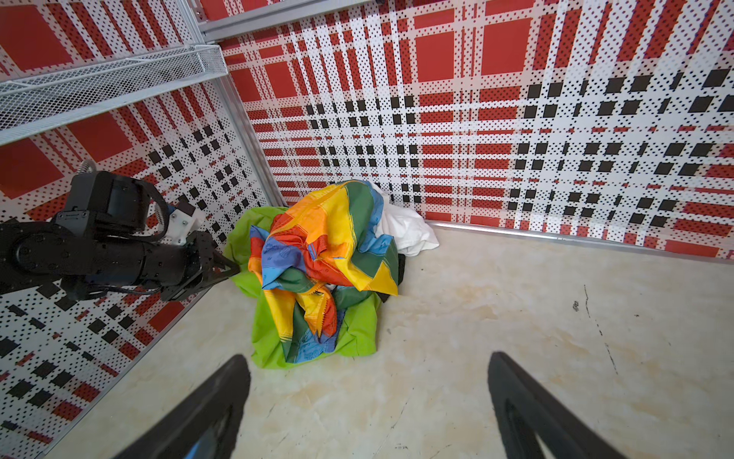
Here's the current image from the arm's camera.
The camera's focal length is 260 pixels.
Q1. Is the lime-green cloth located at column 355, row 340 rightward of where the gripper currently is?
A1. nope

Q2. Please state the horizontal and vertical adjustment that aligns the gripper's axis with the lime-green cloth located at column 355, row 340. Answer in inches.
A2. Move the gripper 0.8 inches left and 10.3 inches down.

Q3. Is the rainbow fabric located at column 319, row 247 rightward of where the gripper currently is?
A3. nope

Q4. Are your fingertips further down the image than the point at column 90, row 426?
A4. Nope.

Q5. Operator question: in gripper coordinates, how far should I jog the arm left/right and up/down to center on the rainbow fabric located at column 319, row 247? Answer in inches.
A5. In the gripper's frame, pointing the fingers straight at the rainbow fabric located at column 319, row 247 calls for a shift of 3.0 inches left and 5.0 inches down.

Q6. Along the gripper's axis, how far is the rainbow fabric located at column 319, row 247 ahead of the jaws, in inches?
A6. 11.4 inches forward.

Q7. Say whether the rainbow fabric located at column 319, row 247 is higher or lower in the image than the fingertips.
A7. The rainbow fabric located at column 319, row 247 is higher in the image.

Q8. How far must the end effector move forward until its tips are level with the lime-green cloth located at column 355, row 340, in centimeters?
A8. 23.4 centimeters from the fingertips.

